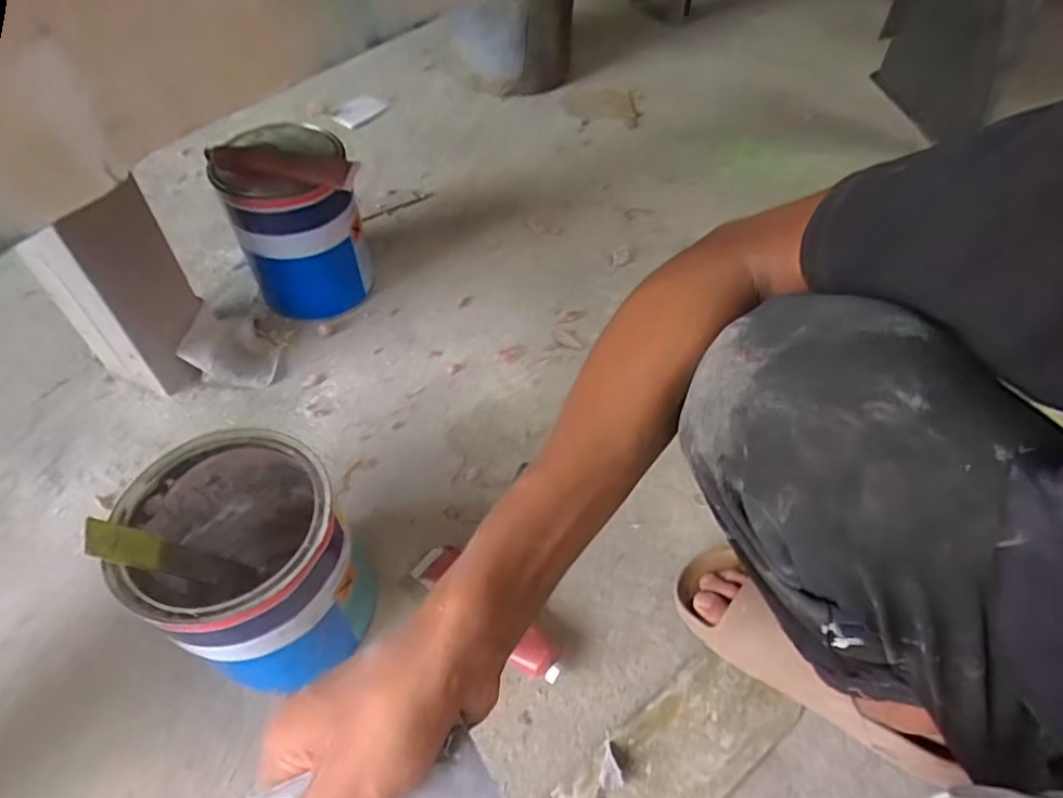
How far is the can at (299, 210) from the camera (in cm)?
81.1
